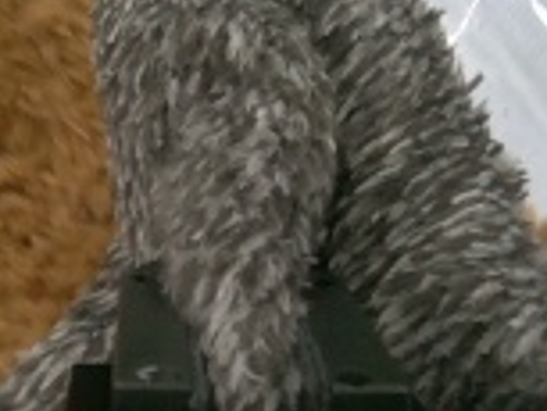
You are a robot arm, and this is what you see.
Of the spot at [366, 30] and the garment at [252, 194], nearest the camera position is the garment at [252, 194].
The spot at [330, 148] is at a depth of ten centimetres.
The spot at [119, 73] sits ten centimetres from the camera.
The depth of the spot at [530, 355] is nine centimetres.
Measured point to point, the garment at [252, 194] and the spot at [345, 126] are two centimetres apart.
